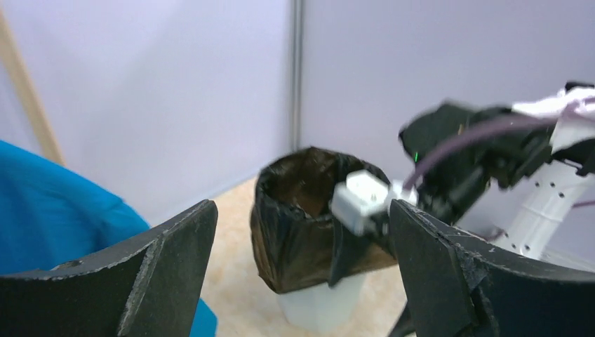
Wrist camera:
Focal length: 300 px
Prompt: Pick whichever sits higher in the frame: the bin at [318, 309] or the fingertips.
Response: The fingertips.

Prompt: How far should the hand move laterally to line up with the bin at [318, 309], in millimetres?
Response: Right by 28 mm.

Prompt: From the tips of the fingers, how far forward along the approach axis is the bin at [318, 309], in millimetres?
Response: About 69 mm.

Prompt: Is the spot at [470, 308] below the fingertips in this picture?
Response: Yes.

